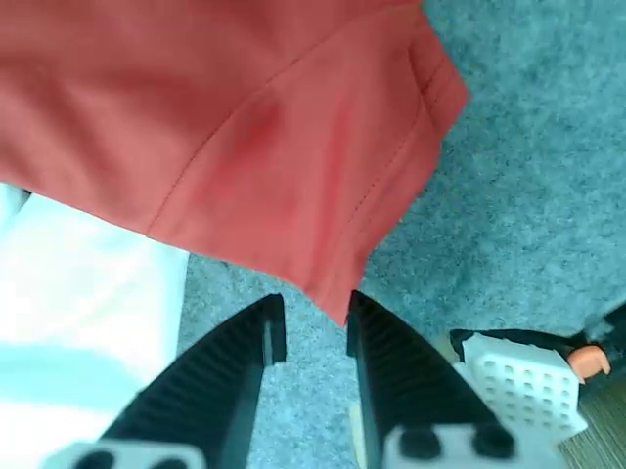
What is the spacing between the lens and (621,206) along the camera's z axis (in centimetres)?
19.8

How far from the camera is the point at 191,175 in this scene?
0.168m

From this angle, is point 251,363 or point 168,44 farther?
point 168,44

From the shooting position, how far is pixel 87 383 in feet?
0.582

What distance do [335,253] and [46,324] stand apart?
0.388 ft

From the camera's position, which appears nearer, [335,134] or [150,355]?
[335,134]

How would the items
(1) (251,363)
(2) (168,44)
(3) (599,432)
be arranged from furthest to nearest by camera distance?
(3) (599,432) > (2) (168,44) > (1) (251,363)

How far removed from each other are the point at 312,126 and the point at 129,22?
0.237 feet

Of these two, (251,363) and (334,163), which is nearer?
(251,363)

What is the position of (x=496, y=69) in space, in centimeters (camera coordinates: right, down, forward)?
(7.1, -6.4, 17.0)

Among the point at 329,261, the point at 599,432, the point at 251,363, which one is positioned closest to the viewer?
the point at 251,363

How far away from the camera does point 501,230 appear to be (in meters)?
0.201

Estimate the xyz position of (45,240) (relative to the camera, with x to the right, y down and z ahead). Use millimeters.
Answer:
(-101, 2, 169)

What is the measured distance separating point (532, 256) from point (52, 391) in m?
0.213

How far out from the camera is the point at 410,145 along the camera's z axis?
0.169 metres

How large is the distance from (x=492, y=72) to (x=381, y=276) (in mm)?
96

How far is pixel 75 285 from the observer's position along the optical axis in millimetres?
175

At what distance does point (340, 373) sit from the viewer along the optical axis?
0.227 m

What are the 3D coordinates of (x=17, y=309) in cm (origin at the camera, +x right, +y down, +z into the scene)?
(-11.4, 2.8, 17.1)

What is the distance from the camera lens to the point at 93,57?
0.156 meters

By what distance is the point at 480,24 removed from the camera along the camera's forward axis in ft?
0.533

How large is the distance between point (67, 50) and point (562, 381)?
0.860ft

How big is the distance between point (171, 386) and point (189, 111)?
104 millimetres
